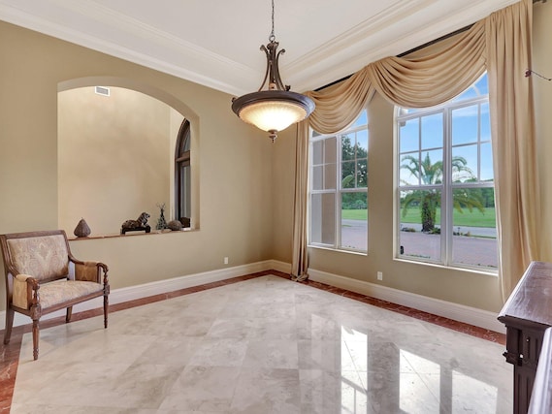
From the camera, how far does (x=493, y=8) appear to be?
291 centimetres

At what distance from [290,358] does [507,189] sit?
2.64m

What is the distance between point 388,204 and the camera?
392 centimetres

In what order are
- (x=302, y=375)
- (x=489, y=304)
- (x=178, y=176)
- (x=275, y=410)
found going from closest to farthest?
(x=275, y=410), (x=302, y=375), (x=489, y=304), (x=178, y=176)

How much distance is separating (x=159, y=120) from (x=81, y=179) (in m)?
2.14

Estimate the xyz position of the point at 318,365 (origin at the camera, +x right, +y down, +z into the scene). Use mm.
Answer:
(354, 1322, 2361)

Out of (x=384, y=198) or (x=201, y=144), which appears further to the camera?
(x=201, y=144)

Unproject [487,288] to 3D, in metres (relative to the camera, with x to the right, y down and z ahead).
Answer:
(2.28, 0.88, 3.06)

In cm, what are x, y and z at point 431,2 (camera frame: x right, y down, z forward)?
(165, -217, 301)

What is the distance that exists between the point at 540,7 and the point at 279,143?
3835 mm

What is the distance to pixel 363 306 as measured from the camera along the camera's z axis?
368cm

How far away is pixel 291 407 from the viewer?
73.6 inches

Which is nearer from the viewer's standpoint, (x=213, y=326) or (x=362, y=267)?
(x=213, y=326)

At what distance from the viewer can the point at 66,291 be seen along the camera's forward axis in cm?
269

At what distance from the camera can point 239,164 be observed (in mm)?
5220

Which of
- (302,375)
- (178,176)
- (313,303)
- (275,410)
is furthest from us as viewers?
(178,176)

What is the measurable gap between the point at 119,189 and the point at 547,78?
6905 millimetres

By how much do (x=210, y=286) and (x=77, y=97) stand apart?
4608 mm

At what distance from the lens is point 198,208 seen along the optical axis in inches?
187

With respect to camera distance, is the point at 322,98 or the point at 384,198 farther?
the point at 322,98

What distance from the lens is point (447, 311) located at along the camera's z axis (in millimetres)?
3334

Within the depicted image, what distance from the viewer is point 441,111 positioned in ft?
11.5

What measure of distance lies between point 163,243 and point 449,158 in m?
4.09
